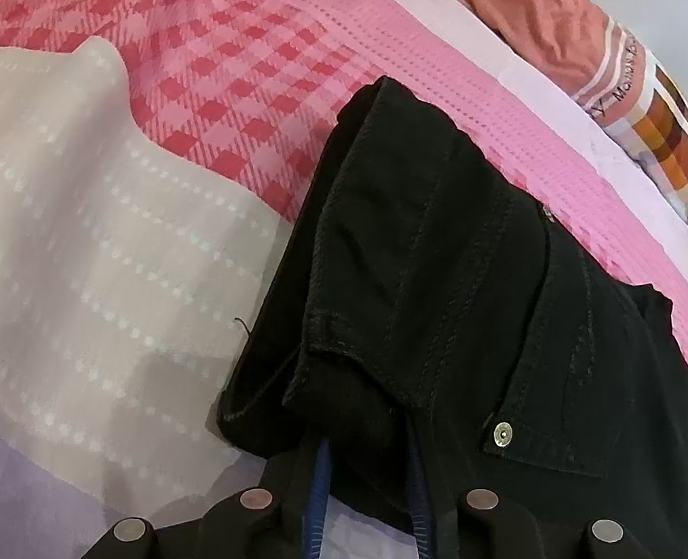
Depth check: which is nearer the camera, the surface at (87, 321) or the orange striped blanket near (601, 55)? The surface at (87, 321)
Depth of the surface at (91, 322) from the viewer? 11.6 cm
Is the surface at (157, 148) nearer to the camera than the surface at (248, 347), or the other way round? The surface at (248, 347)
Depth ordering question: the surface at (444, 279) in front of the surface at (159, 51) relative to the camera? Yep
Can you estimate how far the surface at (500, 249) is from the orange striped blanket near (601, 55)? 47.0 cm
Distance between the surface at (87, 321) and the surface at (248, 347) please 5.5 cm
